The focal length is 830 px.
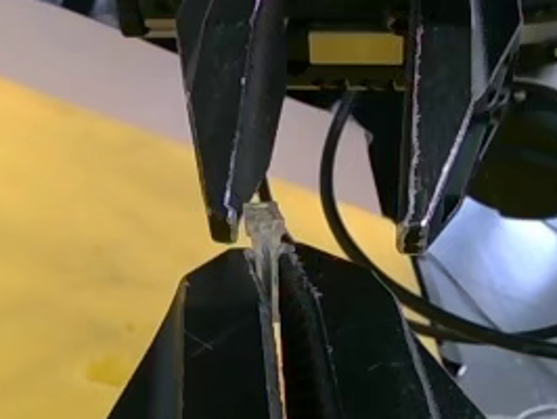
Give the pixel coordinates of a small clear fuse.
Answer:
(258, 233)

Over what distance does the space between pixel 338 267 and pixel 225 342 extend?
20 mm

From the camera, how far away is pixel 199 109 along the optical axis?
124mm

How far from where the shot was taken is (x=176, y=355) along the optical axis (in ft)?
0.236

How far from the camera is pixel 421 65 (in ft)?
0.402

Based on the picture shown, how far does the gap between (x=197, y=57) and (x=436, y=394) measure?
0.077 m

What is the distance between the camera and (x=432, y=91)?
0.119 meters

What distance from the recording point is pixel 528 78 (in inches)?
11.94

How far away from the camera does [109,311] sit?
1.124 feet

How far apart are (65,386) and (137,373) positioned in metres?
0.240

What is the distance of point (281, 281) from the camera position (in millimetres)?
90

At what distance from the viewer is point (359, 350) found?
0.241 feet

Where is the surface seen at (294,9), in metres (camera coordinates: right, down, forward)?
(0.003, -0.040, 0.165)

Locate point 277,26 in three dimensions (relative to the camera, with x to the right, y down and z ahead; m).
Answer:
(-0.001, -0.034, 0.154)
